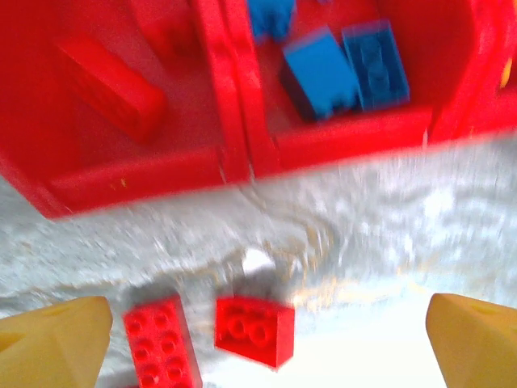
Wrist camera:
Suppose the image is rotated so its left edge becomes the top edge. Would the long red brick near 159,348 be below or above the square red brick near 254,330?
Above.

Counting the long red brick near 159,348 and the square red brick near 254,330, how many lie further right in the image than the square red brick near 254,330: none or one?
None.

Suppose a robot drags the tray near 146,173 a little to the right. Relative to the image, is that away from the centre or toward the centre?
Toward the centre.

